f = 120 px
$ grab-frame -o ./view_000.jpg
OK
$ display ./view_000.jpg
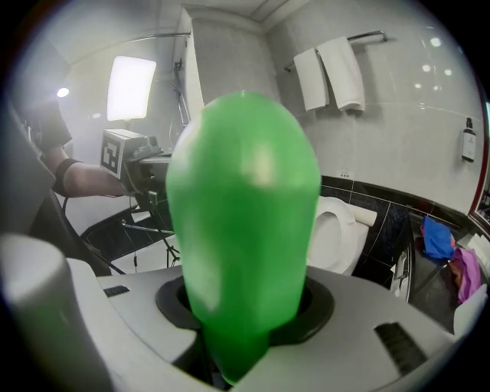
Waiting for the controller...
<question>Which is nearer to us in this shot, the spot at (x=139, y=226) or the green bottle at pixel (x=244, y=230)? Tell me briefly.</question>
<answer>I'd say the green bottle at pixel (x=244, y=230).</answer>
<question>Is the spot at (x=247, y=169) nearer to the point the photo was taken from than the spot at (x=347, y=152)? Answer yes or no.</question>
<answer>Yes</answer>
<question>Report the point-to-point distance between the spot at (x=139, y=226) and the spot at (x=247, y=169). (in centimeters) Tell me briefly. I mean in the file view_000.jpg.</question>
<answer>Around 154.5 centimeters, point to point.</answer>
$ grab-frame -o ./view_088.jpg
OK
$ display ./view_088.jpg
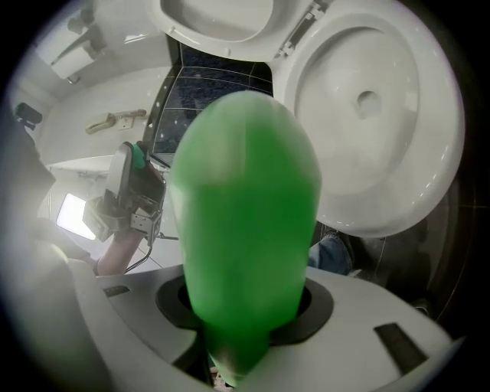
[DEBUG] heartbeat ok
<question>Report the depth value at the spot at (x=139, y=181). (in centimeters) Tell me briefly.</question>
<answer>Estimated at 16.9 centimeters.</answer>
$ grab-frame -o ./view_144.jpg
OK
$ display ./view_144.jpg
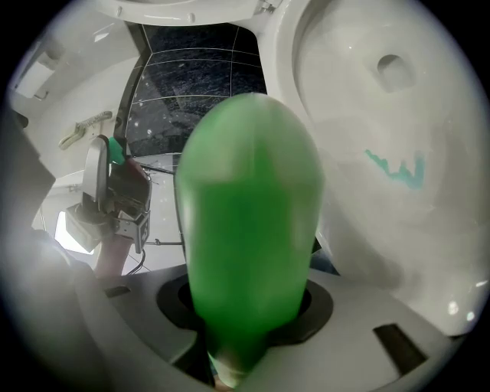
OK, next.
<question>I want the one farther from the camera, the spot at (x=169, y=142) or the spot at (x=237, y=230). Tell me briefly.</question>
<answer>The spot at (x=169, y=142) sits farther back.</answer>
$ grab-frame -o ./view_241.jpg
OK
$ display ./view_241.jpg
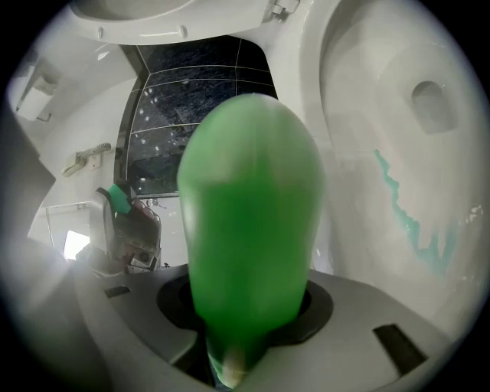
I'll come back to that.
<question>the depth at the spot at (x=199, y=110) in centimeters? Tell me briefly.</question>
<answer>Estimated at 33.1 centimeters.</answer>
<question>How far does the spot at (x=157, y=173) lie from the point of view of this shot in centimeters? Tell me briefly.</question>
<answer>31.8 centimeters.</answer>
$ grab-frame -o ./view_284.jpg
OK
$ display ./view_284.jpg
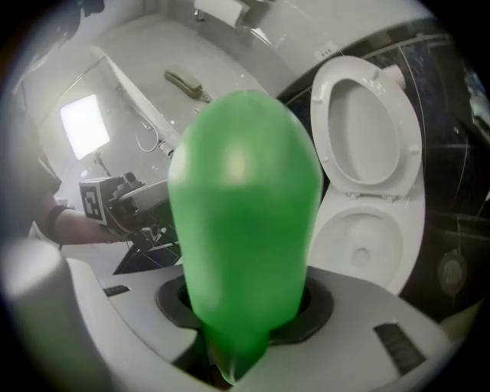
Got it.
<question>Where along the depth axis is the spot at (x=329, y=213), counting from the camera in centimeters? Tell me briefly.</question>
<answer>Its depth is about 41.5 centimeters.</answer>
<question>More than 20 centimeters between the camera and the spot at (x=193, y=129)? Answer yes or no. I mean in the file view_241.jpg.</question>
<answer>Yes</answer>
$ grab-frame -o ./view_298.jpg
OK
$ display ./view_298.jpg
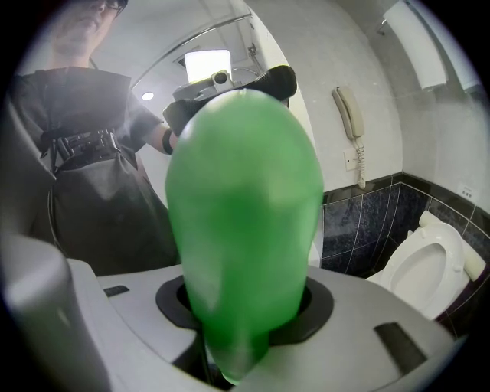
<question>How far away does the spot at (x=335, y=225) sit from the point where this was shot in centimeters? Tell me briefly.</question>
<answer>Roughly 52.6 centimeters from the viewpoint.</answer>
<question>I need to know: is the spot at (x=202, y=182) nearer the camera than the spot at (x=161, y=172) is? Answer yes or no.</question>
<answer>Yes</answer>
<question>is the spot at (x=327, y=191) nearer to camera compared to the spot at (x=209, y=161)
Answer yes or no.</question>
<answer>No</answer>
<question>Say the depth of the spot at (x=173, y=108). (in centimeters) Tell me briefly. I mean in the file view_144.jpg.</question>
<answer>Approximately 31.4 centimeters.</answer>
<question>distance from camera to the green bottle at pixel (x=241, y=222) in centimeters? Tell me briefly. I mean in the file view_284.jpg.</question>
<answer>The camera is 4.8 centimeters from the green bottle at pixel (x=241, y=222).</answer>
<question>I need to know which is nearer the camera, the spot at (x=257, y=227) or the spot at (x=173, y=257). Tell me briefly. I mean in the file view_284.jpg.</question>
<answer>Pretty sure it's the spot at (x=257, y=227).</answer>
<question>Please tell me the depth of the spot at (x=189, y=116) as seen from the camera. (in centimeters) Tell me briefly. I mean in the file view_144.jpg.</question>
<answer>It's 33.5 centimeters away.</answer>
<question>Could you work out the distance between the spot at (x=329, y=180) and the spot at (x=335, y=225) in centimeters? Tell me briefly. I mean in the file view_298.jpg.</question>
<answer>About 26.1 centimeters apart.</answer>
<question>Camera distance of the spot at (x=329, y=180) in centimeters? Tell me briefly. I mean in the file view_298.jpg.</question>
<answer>45.2 centimeters from the camera.</answer>
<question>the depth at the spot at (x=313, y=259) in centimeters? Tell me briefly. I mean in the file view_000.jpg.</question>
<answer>Somewhere near 58.8 centimeters.</answer>
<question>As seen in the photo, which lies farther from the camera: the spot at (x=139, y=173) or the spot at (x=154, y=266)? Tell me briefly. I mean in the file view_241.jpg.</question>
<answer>The spot at (x=139, y=173) is further.</answer>
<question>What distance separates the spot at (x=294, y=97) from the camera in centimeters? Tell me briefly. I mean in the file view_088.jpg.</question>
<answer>Estimated at 24.2 centimeters.</answer>
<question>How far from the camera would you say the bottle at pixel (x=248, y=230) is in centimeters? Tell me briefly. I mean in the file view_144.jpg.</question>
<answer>I'd say 4.8 centimeters.</answer>
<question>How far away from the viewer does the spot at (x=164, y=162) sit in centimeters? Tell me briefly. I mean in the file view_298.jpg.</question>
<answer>Roughly 116.9 centimeters from the viewpoint.</answer>
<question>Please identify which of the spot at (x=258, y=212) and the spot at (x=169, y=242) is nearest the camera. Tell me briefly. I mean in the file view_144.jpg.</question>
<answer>Looks like the spot at (x=258, y=212).</answer>
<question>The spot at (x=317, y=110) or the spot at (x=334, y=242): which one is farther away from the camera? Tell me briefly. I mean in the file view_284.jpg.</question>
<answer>That would be the spot at (x=334, y=242).</answer>
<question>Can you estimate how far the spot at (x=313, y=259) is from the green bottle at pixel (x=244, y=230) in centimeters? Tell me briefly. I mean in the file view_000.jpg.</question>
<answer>Approximately 75.9 centimeters.</answer>
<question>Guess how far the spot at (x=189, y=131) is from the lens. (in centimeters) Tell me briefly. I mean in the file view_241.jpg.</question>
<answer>The camera is 33.0 centimeters from the spot at (x=189, y=131).</answer>
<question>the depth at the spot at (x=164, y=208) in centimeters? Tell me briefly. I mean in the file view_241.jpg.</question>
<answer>It's roughly 75.8 centimeters from the lens.</answer>
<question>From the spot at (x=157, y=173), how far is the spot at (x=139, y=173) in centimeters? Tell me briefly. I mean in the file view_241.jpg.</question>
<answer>The distance is about 7.2 centimeters.</answer>
